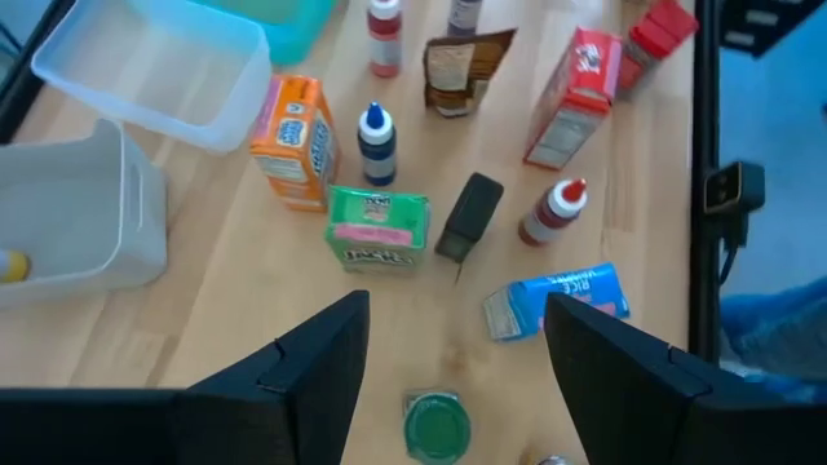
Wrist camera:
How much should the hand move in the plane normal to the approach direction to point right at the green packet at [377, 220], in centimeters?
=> Left: 4 cm, down: 3 cm.
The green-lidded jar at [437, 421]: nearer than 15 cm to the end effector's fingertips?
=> No.
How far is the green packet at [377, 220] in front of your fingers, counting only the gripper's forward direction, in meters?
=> 0.18 m.
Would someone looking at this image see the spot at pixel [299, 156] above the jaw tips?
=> Yes.
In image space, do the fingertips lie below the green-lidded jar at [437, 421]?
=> No.
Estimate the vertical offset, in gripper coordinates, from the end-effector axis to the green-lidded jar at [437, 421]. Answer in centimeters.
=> Down: 15 cm.
